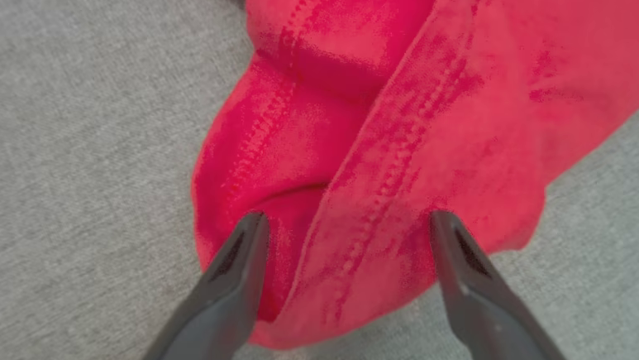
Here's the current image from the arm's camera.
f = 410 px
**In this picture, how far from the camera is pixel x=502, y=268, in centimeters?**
About 12.4 cm.

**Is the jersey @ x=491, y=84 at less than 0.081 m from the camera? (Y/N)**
N

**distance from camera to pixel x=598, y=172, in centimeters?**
12.8 cm from the camera.

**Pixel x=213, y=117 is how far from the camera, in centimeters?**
Looks like 12.6 cm.

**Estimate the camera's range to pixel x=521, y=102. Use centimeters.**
Roughly 11.0 cm from the viewpoint.

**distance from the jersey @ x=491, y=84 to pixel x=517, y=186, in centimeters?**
~3.0 cm

